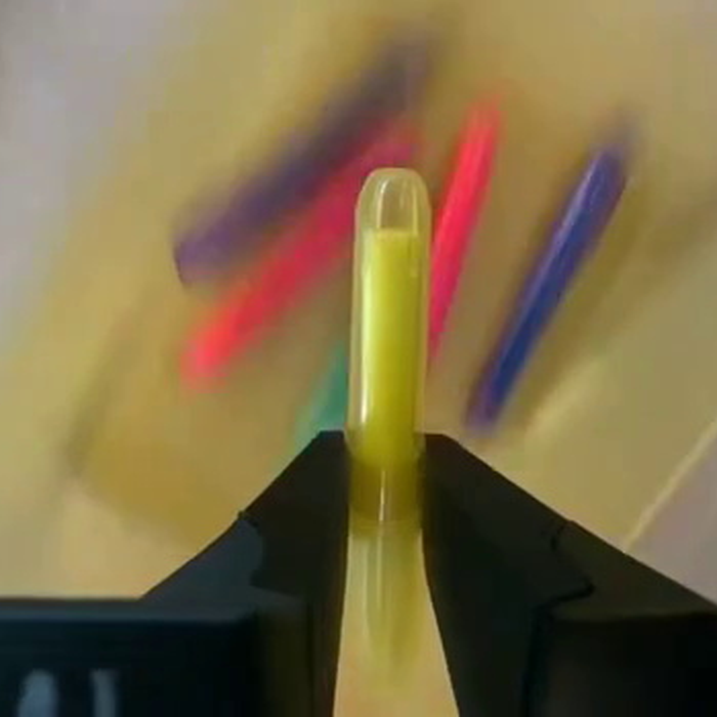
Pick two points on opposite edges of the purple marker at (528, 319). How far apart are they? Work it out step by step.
Actual span ~ 8.8 cm
Opposite edges: (472, 425), (626, 140)
Span in pixels = sqrt((626 - 472)**2 + (425 - 140)**2) = 324 px
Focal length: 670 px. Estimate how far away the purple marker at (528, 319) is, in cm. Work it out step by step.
Depth = focal length * actual span / span in pixels = 670 * 8.8 / 324 = 18.2 cm
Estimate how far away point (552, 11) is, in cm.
17.3
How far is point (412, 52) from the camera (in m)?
0.17
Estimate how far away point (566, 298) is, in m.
0.18
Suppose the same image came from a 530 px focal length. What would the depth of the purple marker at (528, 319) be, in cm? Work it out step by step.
Depth = focal length * actual span / span in pixels = 530 * 8.8 / 324 = 14.4 cm
